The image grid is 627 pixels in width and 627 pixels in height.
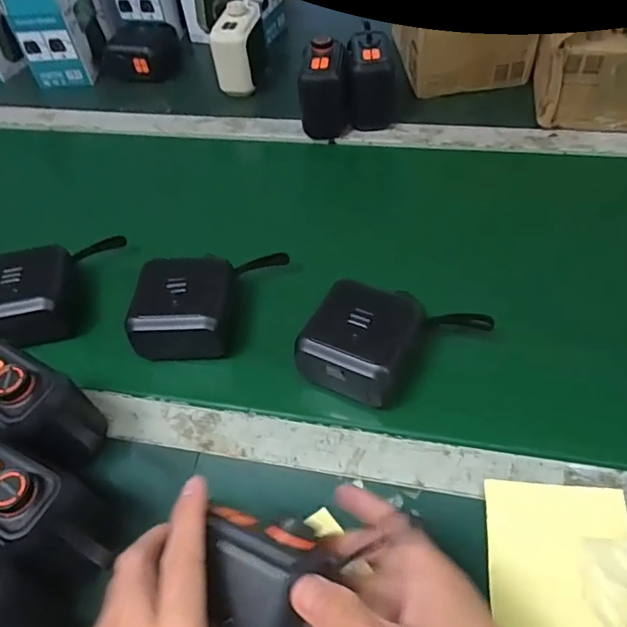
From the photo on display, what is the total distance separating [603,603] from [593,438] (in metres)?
0.195

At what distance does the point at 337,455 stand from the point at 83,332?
11.16 inches

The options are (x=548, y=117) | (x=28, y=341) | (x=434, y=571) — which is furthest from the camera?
(x=548, y=117)

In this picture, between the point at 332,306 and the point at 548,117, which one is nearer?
the point at 332,306

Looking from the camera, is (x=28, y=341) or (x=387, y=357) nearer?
(x=387, y=357)

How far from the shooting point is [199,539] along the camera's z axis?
0.265 meters

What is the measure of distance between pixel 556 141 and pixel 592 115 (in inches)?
1.85

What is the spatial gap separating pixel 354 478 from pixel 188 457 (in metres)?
0.134

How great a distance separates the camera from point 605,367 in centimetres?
51.7

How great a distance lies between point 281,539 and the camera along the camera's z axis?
291mm

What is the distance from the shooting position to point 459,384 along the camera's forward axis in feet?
1.972

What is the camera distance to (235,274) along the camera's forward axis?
523mm

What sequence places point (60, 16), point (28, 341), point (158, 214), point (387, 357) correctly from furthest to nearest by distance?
1. point (158, 214)
2. point (60, 16)
3. point (28, 341)
4. point (387, 357)

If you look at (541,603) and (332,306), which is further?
(332,306)

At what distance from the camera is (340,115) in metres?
0.674

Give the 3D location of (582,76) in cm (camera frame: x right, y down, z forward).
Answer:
(30.3, -26.6, 61.0)

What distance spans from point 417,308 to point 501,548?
19.1 cm

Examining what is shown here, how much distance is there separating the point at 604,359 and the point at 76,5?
33.22 inches

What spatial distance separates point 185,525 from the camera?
0.876 feet

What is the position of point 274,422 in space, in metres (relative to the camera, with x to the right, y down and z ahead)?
(-0.032, 0.089, 0.446)

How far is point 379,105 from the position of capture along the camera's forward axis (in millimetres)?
671

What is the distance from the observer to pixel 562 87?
2.051 ft

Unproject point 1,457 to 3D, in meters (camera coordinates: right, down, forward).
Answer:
(-0.199, 0.092, 0.346)
